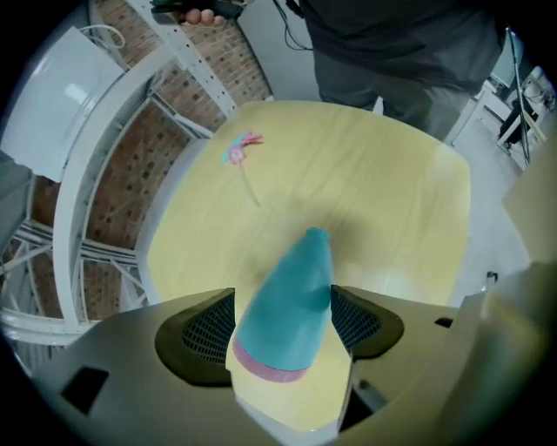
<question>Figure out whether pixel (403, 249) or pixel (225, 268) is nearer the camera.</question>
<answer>Pixel (403, 249).</answer>
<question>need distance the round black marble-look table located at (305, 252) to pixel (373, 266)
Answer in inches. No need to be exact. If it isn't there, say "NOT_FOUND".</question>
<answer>NOT_FOUND</answer>
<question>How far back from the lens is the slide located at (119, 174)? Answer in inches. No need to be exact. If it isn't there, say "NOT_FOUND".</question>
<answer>NOT_FOUND</answer>
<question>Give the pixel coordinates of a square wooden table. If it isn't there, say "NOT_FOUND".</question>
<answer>(392, 192)</answer>
